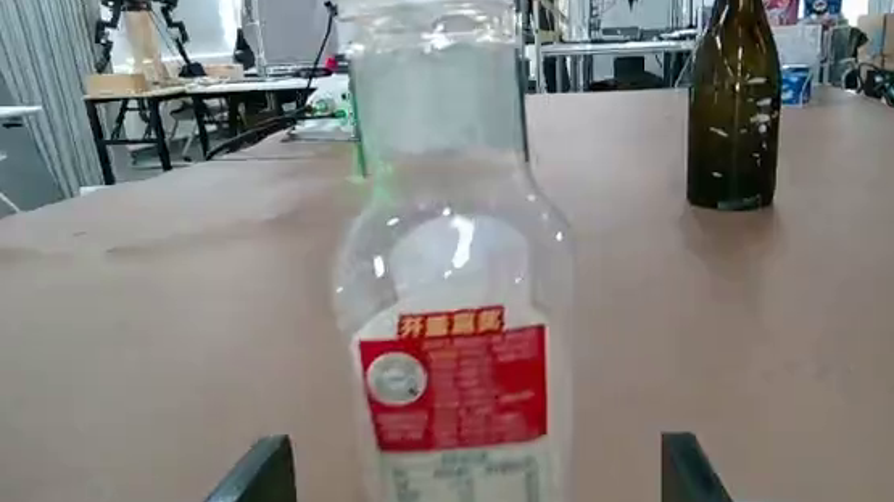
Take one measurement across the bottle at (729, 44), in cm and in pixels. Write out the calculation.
Real span ≈ 7.0 cm
Endpoints: (697, 43), (774, 47)
Span in pixels = √((774 - 697)² + (47 - 43)²) = 77 px
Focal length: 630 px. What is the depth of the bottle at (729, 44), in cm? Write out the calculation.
Distance = focal length × real span / span in pixels = 630 × 7.0 / 77 = 57.3 cm
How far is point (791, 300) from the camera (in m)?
0.405
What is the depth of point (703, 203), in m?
0.618
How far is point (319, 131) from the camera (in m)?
1.135
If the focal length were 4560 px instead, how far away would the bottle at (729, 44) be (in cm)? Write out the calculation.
Distance = focal length × real span / span in pixels = 4560 × 7.0 / 77 = 414.5 cm
